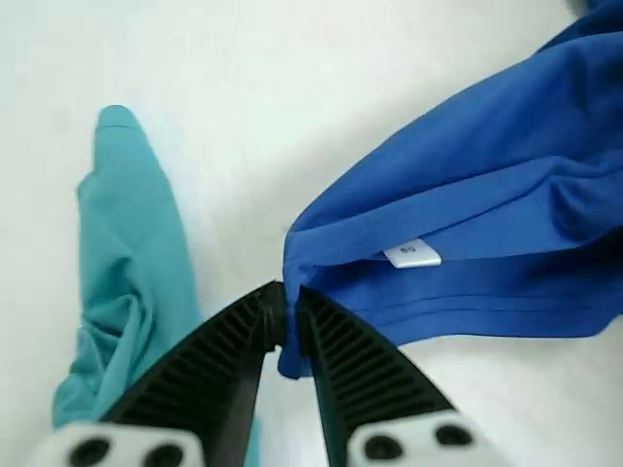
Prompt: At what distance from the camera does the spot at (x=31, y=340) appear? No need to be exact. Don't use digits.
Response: eleven inches

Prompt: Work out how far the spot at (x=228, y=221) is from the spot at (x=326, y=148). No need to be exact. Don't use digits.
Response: three inches

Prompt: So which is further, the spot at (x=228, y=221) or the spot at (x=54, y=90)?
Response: the spot at (x=54, y=90)

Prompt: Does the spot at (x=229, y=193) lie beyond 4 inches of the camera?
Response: yes

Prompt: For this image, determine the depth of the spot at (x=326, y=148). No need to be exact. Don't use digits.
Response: nine inches

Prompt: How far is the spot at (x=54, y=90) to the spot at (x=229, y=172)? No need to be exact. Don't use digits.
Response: six inches

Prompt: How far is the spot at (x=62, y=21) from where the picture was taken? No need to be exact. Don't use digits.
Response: twelve inches

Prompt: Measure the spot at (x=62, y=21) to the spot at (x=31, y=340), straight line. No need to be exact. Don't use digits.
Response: eight inches

